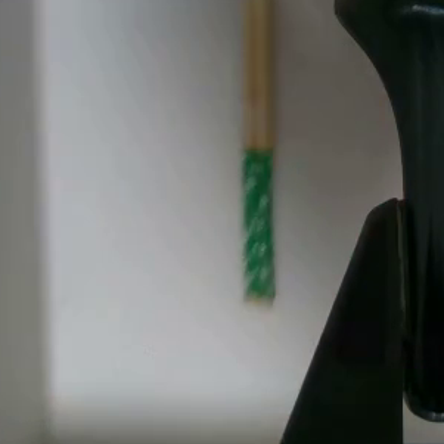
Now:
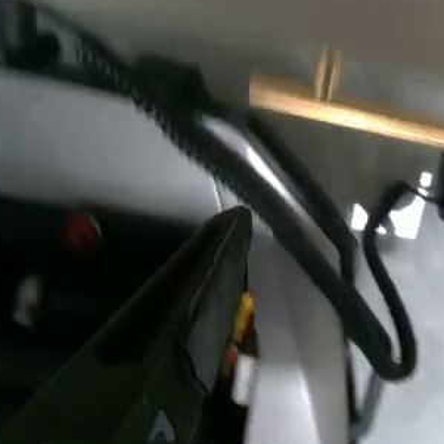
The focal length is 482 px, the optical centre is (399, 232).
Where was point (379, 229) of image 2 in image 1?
out of view
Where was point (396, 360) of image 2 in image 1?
out of view
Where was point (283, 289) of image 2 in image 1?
out of view
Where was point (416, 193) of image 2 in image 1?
out of view
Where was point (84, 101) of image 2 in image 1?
out of view
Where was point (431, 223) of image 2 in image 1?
out of view
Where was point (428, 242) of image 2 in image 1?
out of view
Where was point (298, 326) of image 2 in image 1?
out of view
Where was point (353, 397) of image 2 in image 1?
out of view
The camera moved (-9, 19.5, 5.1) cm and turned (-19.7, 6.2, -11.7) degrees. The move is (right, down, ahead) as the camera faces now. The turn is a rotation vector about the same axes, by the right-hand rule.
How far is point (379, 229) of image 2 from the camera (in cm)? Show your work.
Match in image 1: out of view, so can't triangulate
Depth by eye ≈ 69.8 cm
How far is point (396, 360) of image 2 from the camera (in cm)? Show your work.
Match in image 1: out of view, so can't triangulate
Depth by eye ≈ 49.5 cm
